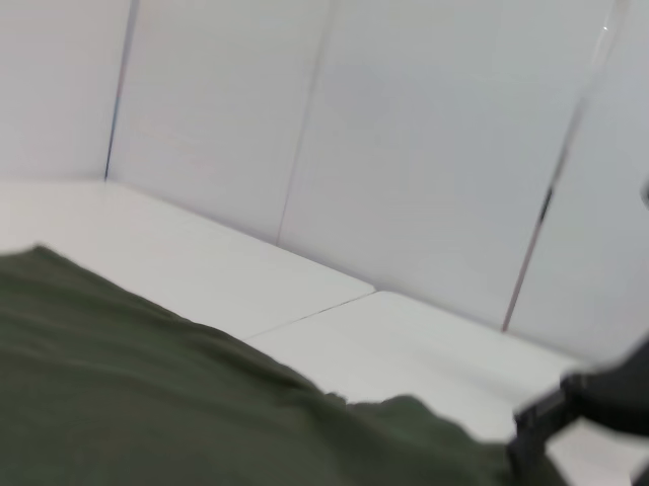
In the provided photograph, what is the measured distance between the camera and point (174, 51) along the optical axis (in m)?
1.08

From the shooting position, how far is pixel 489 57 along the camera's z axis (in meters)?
0.83

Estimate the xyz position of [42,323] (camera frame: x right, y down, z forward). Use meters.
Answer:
(-0.246, 0.068, 0.556)

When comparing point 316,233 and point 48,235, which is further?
point 316,233

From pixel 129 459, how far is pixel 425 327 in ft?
1.54

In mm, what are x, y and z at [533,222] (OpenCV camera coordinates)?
(284, -33, 818)

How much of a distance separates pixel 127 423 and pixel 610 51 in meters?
0.69

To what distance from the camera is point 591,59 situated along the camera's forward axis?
0.77 meters

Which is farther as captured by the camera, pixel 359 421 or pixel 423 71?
pixel 423 71

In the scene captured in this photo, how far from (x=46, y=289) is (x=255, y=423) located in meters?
0.29

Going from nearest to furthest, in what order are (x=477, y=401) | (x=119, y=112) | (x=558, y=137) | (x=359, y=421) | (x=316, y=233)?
(x=359, y=421) < (x=477, y=401) < (x=558, y=137) < (x=316, y=233) < (x=119, y=112)

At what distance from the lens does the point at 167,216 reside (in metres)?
1.04

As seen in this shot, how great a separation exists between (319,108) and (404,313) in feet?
1.15

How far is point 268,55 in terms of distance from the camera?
3.264 ft

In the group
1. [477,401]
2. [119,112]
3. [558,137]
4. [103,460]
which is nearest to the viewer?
[103,460]

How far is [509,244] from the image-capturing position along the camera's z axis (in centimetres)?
83.7

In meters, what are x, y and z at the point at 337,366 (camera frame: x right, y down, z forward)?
(0.019, 0.120, 0.618)

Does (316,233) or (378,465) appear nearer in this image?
(378,465)

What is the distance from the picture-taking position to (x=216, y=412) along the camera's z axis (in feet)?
1.57

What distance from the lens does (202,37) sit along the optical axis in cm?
105.1

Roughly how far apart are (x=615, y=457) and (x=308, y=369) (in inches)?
11.26

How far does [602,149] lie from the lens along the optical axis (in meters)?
0.77

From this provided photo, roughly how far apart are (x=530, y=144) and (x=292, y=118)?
1.215 ft
